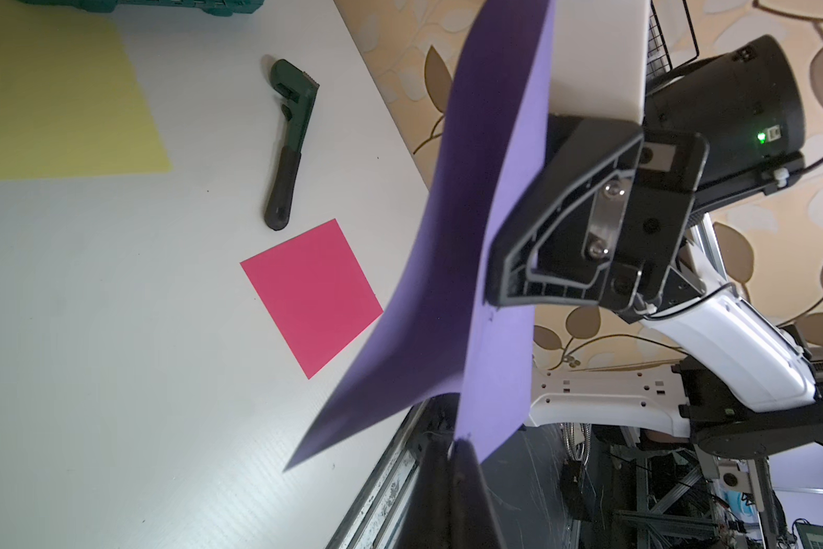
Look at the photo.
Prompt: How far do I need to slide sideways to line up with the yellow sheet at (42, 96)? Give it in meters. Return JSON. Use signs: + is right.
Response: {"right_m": -0.336}

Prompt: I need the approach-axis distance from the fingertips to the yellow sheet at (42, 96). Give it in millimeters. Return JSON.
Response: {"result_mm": 252}

